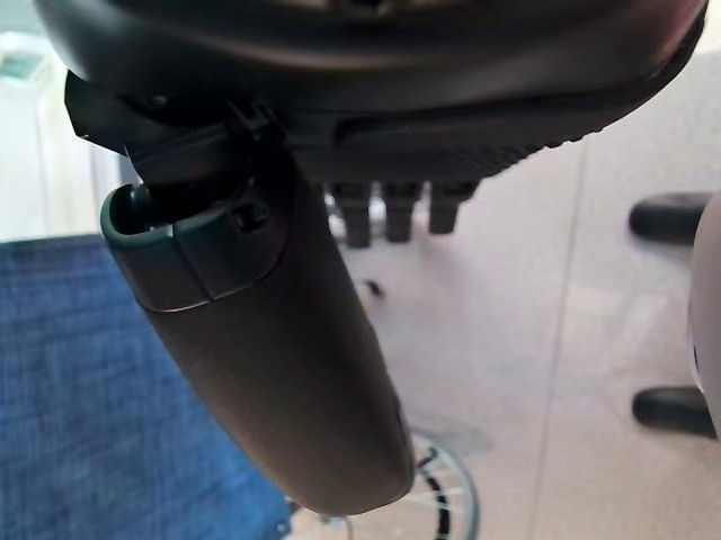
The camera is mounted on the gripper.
How far is the point at (536, 302) from where the picture was taken?

64.1 cm

How far is the point at (284, 360) from the point at (536, 302)?

67.2 cm

Distance of the point at (551, 73) from the lens?

4.9 cm

How far away does the point at (596, 163) sit from the point where this was shot?

57.5 cm

How far is the point at (284, 360) from me, looking through this camera?

6.7 cm

What distance is the point at (432, 263) from the camera at?

72.6 cm

